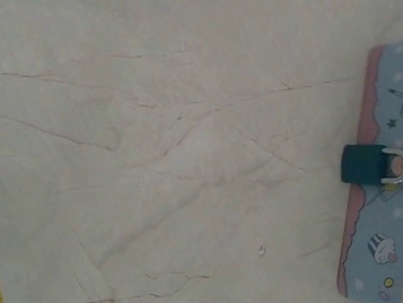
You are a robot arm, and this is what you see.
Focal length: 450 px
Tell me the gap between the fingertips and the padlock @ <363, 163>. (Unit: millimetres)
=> approx 203 millimetres
